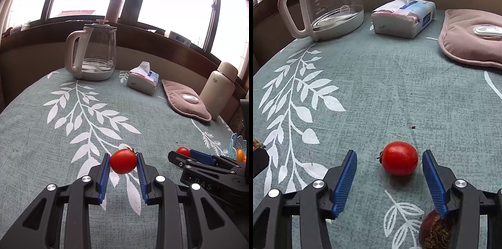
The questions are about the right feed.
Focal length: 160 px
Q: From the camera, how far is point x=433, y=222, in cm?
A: Approximately 8.7 centimeters.
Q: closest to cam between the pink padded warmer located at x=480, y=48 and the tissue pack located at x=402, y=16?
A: The pink padded warmer.
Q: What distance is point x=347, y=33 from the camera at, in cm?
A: Approximately 32.3 centimeters.
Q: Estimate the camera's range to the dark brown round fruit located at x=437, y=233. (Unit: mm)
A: Approximately 81 millimeters.
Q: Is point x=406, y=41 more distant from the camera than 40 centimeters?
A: No.
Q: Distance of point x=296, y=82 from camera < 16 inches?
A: Yes.
